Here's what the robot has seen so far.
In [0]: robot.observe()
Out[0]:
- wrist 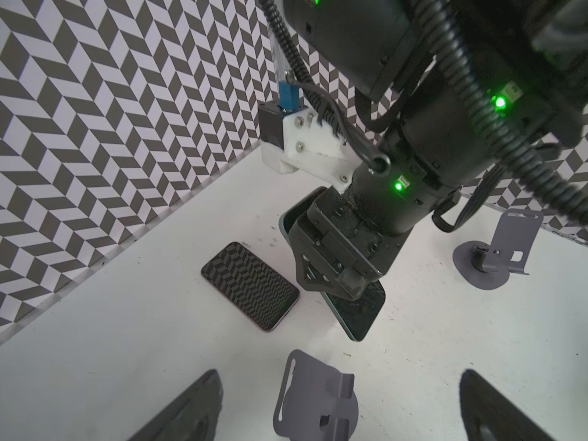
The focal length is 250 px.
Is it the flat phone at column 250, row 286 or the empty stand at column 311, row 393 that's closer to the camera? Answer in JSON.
{"result": "empty stand"}
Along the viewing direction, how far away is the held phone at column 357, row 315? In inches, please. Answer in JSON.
{"result_in": 9.7}
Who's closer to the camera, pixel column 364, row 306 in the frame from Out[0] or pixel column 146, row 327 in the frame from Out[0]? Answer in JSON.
{"result": "pixel column 364, row 306 in the frame from Out[0]"}
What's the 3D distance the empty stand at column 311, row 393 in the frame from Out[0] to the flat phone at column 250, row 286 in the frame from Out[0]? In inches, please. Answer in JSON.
{"result_in": 7.4}
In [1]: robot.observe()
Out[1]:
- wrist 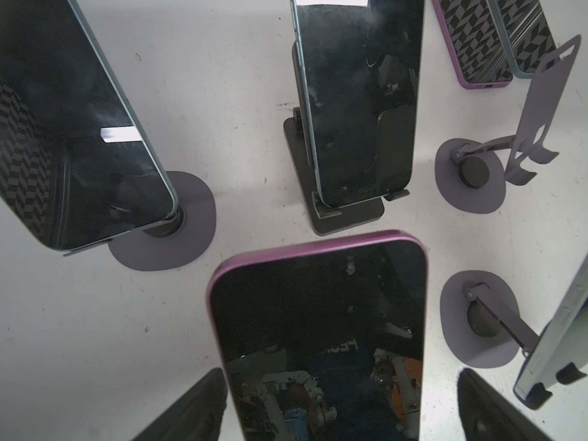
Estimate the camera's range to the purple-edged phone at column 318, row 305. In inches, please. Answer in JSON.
{"result_in": 3.2}
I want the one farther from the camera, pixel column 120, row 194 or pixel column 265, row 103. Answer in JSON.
{"result": "pixel column 265, row 103"}
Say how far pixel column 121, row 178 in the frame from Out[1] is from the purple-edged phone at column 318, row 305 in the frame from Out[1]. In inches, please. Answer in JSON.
{"result_in": 5.6}
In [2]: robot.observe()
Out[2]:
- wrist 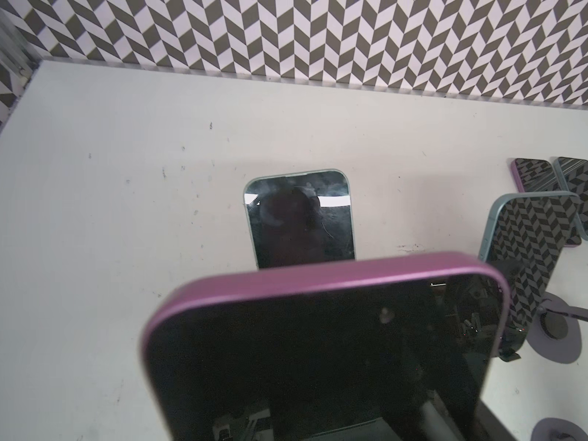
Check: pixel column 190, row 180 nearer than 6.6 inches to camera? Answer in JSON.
{"result": false}
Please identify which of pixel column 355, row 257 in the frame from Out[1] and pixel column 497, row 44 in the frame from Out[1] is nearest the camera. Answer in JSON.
{"result": "pixel column 355, row 257 in the frame from Out[1]"}
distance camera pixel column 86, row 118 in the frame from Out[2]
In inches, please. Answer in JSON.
{"result_in": 15.8}
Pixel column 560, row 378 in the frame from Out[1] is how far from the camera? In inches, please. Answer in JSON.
{"result_in": 5.5}
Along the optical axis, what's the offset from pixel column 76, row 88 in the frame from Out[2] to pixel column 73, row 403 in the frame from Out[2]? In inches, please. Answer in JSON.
{"result_in": -7.1}
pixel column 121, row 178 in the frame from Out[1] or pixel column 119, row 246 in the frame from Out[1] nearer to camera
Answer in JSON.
{"result": "pixel column 121, row 178 in the frame from Out[1]"}
